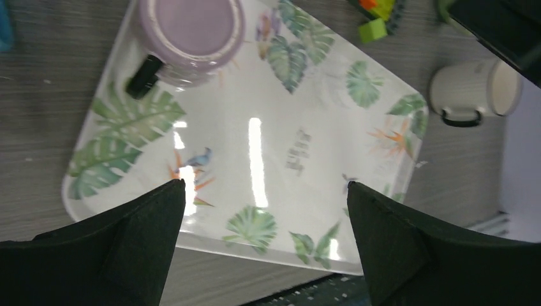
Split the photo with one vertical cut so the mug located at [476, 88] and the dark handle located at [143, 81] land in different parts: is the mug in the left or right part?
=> right
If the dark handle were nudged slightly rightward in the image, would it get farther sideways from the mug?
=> no
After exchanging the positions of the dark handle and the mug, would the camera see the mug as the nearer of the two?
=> yes
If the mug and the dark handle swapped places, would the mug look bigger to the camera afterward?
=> yes
